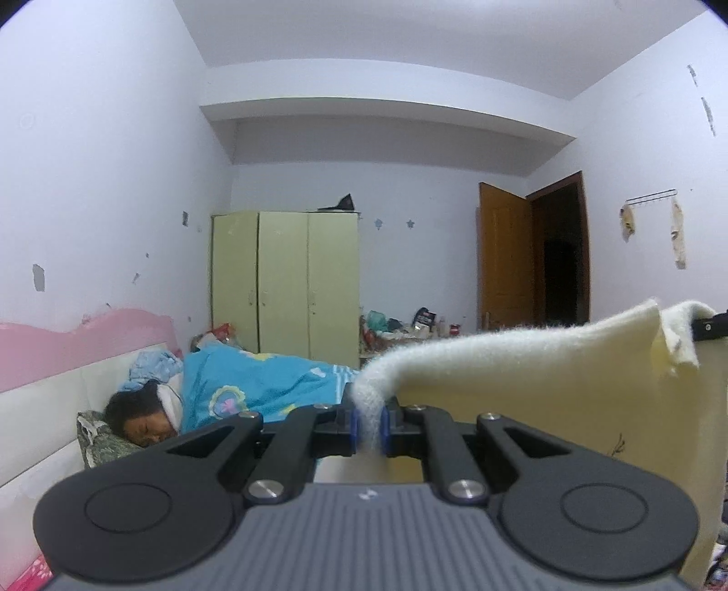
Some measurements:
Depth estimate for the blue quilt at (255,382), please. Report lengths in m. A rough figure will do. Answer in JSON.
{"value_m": 0.9}

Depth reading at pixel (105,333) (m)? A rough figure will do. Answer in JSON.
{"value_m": 0.9}

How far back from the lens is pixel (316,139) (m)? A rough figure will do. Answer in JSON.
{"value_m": 2.6}

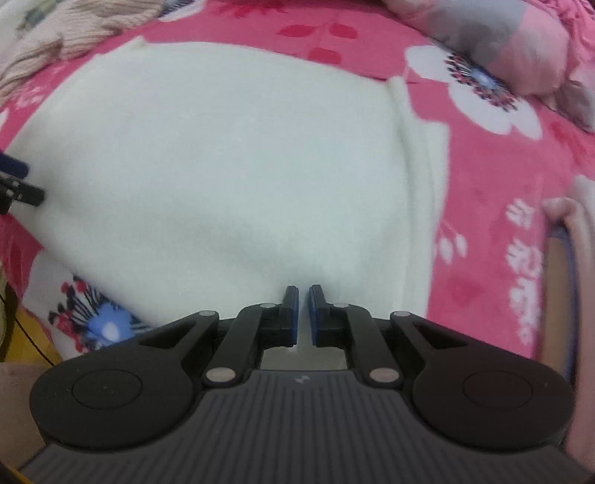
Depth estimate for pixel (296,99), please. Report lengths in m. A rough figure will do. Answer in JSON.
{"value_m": 0.2}

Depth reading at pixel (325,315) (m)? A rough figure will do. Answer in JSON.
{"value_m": 0.1}

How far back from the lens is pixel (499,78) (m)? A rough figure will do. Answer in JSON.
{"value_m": 0.3}

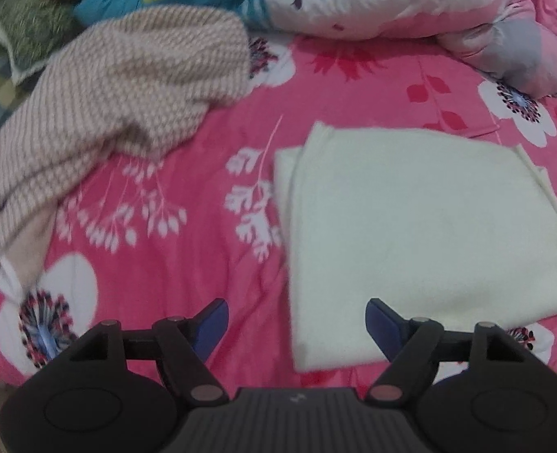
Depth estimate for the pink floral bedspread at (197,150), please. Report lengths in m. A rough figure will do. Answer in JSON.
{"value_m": 0.4}

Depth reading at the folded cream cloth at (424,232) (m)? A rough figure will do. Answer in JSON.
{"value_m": 0.3}

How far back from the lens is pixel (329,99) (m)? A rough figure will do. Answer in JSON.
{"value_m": 0.4}

